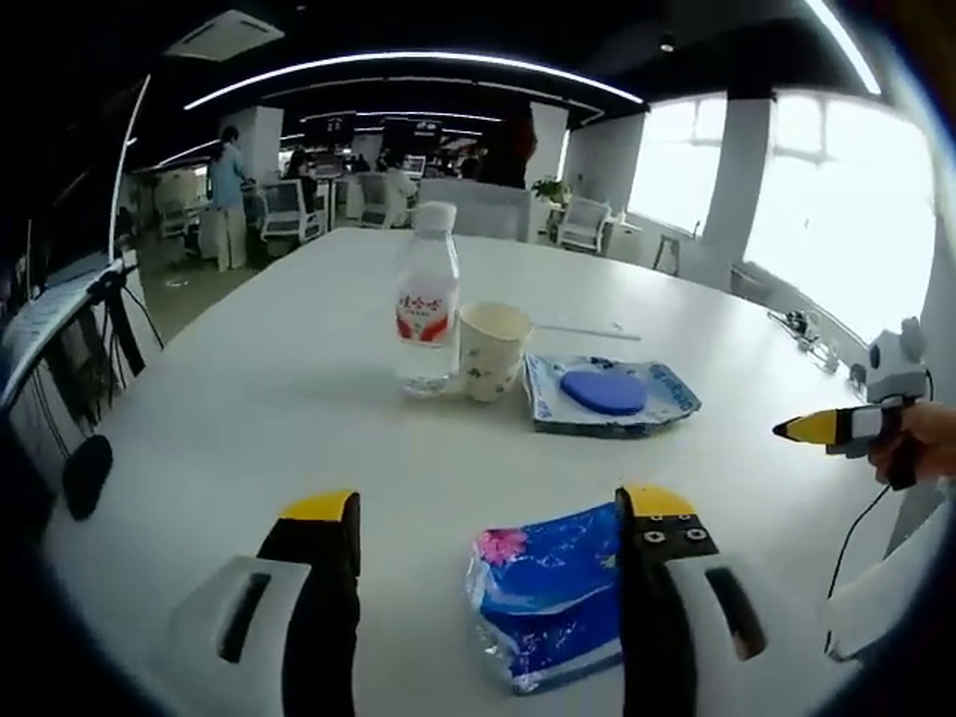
Q1. is the cup over 70 mm wide
Answer yes or no.
A1. No.

Q2. Say which is more distant from the camera: the blue packet or the bottle.
A2. bottle

Q3. Depth reading at the white table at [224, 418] in millimetres? Digits only.
A3. 219

Q4. How far are the white table and the blue packet at [550, 596] from each other in millimetres? Digits only.
A4. 305

Q5. What's the camera's distance to the cup in millimetres? Digits only.
A5. 267

Q6. Let me know the length of the cup. Give it in millimetres. Digits only.
A6. 96

